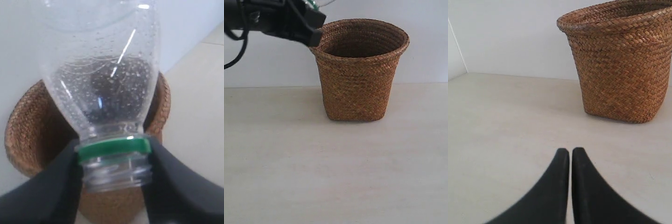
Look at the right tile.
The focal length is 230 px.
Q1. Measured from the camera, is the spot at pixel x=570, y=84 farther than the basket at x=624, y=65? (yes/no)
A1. yes

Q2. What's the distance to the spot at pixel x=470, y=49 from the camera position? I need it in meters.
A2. 1.022 m

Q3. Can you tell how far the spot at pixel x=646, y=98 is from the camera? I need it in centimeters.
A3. 46.6 cm

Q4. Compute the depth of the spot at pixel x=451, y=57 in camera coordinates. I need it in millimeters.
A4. 1043 mm

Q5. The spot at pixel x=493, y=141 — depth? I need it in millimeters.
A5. 551 mm

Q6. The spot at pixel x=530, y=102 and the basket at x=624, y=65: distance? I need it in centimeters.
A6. 35.9 cm

